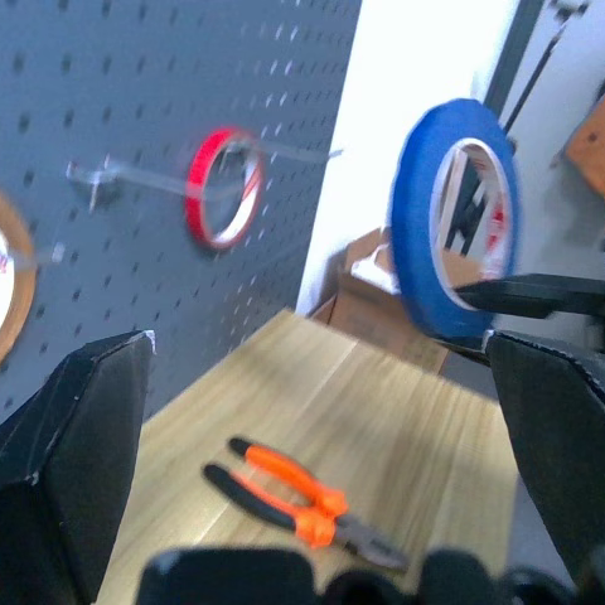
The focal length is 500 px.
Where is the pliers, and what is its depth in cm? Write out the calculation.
Location: (322, 523)
Edge pixels: (296, 533), (322, 486)
Apparent size = √((322 − 296)² + (533 − 486)²) = 54 px
Real size ≈ 3.9 cm
Depth = focal length × real size ÷ apparent size = 500 × 3.9 ÷ 54 = 36.1 cm
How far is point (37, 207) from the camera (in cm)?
22.5
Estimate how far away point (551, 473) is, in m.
0.083
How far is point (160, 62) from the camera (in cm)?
25.8
